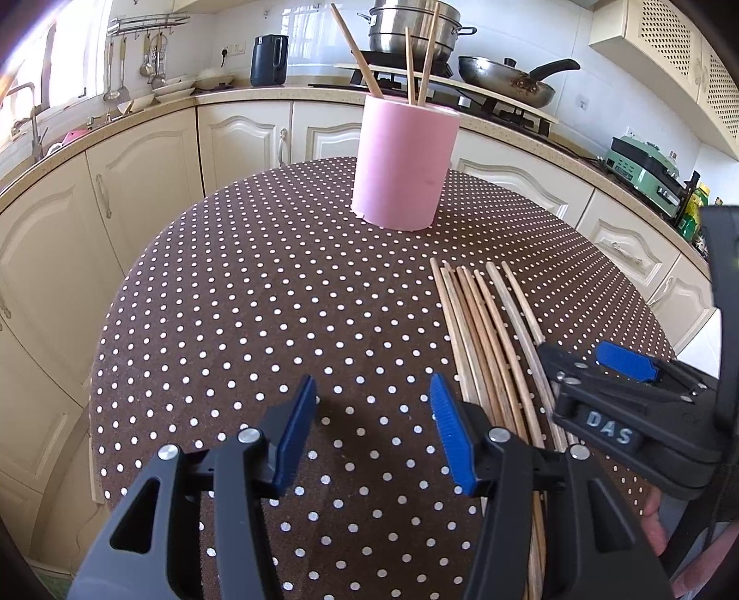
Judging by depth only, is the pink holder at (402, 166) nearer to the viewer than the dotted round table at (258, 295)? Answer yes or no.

no

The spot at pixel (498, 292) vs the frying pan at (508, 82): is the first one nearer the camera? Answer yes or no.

yes

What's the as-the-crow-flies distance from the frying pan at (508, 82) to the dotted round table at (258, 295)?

Just about 830 millimeters.

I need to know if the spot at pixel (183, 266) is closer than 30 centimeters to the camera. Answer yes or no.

yes

